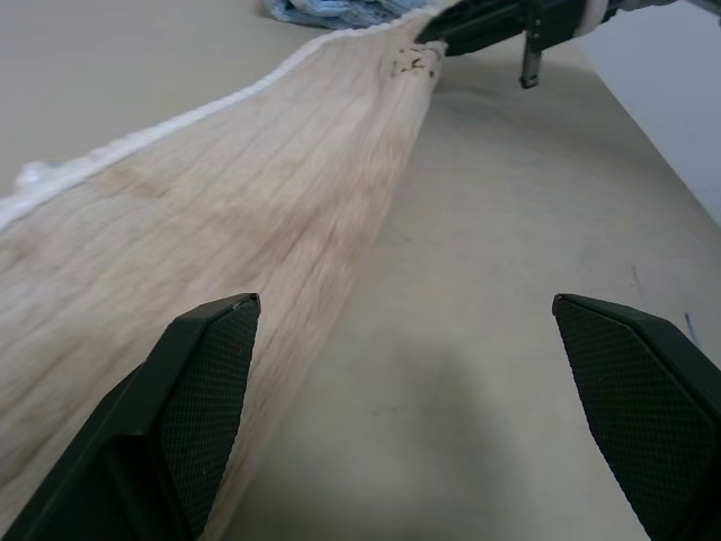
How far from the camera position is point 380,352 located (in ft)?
0.460

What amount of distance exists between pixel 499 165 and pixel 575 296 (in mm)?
163

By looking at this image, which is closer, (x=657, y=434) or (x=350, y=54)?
(x=657, y=434)

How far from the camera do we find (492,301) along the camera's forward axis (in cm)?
16.6

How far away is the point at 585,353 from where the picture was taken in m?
0.091

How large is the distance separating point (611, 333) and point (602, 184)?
7.99 inches

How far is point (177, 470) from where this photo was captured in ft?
0.204

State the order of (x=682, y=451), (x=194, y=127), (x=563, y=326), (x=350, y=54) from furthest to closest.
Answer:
(x=350, y=54) > (x=194, y=127) > (x=563, y=326) > (x=682, y=451)

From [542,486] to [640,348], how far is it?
2.48 inches

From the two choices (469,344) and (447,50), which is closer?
(469,344)

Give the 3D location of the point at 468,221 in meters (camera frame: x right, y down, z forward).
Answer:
(0.047, -0.024, 0.201)

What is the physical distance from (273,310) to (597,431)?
0.296ft

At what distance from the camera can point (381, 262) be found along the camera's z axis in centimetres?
16.9

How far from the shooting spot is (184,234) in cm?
14.8

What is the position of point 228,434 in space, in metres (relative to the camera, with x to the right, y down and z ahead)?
(-0.025, 0.029, 0.082)

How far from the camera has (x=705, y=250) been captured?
8.52 inches

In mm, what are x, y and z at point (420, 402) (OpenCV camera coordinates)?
(17, 37, 131)

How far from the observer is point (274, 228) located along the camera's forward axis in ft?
0.524

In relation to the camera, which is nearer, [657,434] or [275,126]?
[657,434]

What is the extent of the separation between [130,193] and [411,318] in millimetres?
111

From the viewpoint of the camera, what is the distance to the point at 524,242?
0.648ft

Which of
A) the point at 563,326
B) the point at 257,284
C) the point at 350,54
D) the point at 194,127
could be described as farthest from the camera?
the point at 350,54

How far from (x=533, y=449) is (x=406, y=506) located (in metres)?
0.041
